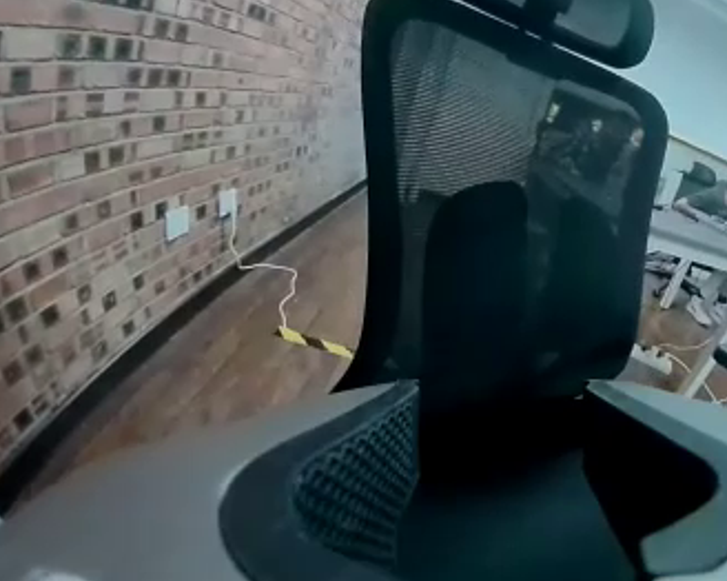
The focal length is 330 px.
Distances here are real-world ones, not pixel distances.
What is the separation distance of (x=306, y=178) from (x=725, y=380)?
255.9 centimetres

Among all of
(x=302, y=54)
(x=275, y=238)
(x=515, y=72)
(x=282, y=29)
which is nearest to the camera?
(x=515, y=72)

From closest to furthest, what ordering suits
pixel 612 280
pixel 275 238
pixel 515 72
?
pixel 515 72 < pixel 612 280 < pixel 275 238

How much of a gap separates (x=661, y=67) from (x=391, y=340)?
311.8cm

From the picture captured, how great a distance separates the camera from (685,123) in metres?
1.70

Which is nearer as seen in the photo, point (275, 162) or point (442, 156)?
point (442, 156)

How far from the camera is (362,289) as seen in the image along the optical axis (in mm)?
1619

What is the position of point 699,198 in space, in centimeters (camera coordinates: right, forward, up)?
(231.6, 149.6, 58.0)

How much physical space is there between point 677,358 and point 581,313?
1593 mm

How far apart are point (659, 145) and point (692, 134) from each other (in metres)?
2.87

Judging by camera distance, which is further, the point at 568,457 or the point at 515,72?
the point at 568,457

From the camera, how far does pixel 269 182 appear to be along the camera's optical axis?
4.916ft

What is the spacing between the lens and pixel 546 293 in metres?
0.40

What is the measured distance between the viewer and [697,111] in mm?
1592

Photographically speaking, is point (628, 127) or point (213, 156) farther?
point (213, 156)

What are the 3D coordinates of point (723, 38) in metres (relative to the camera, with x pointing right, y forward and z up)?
(2.729, 1.124, 2.008)

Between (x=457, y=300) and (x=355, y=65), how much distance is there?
6.350 ft

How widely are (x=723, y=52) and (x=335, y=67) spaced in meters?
3.11

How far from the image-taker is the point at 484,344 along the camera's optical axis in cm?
40.7

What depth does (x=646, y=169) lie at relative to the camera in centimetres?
36.9

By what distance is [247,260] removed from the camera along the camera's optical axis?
1.55 metres

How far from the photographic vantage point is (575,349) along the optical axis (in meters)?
0.43

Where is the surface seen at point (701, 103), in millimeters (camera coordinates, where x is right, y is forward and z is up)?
(2722, 1529, 1535)
